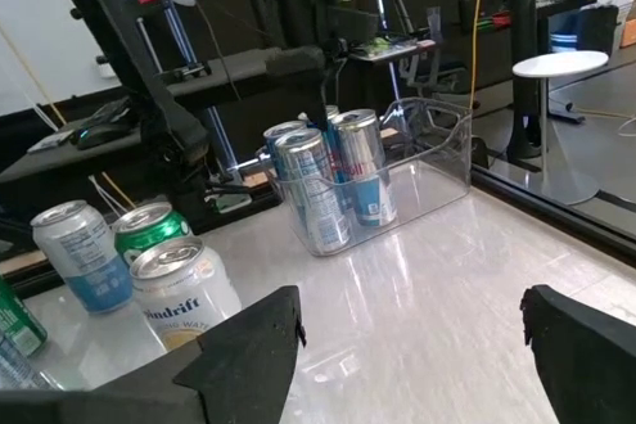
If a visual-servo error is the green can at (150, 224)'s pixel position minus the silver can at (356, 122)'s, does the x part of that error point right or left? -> left
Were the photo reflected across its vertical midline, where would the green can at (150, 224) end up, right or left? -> right
